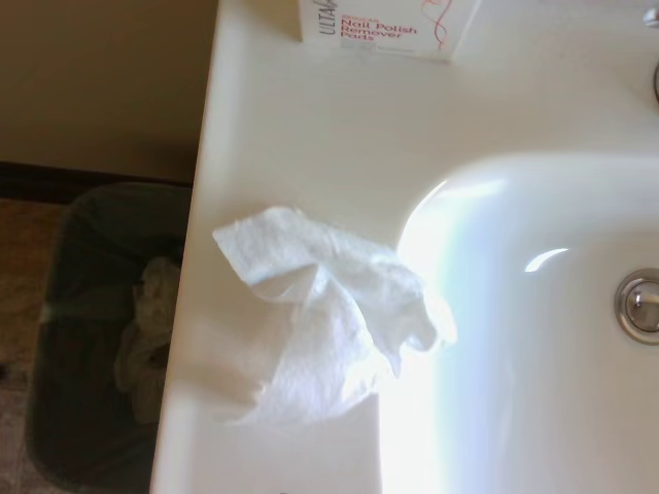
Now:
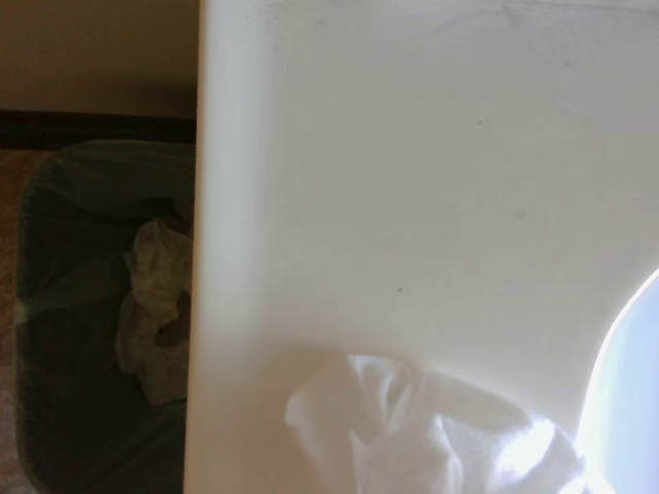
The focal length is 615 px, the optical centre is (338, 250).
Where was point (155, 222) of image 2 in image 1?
[163, 258]
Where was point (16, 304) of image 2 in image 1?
[44, 306]
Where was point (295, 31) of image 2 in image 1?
[255, 60]
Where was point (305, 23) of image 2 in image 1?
[260, 57]
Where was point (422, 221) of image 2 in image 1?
[312, 156]
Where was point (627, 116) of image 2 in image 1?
[417, 113]
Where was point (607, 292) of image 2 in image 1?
[405, 199]
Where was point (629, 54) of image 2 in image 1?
[419, 83]
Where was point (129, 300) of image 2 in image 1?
[131, 327]
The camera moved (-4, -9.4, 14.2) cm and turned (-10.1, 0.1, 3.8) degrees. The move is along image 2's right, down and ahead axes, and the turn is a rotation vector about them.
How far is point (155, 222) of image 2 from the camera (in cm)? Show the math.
In image 1: (163, 258)
Lens distortion: small
Without the rotation = (163, 258) rotated by (10.1, -0.1, -3.8) degrees = (157, 161)
Shift in y = 161 − 222 = -61 px
Pixels from centre = 161 − 250 = -89 px
Depth = (focal length × move down − pixels from centre × move ahead) ÷ shift = (615 × (-9.4) − (-89) × 14.2) ÷ (-61) = (-5781 − (-1263.8)) ÷ (-61) = -4517.2 ÷ (-61) = 74.1 cm
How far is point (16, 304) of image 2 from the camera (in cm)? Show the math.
In image 1: (44, 306)
Lens distortion: small
Without the rotation = (44, 306) rotated by (10.1, -0.1, -3.8) degrees = (44, 217)
Shift in y = 217 − 304 = -87 px
Pixels from centre = 217 − 250 = -33 px
Depth = (focal length × move down − pixels from centre × move ahead) ÷ shift = (615 × (-9.4) − (-33) × 14.2) ÷ (-87) = (-5781 − (-468.6)) ÷ (-87) = -5312.4 ÷ (-87) = 61.1 cm
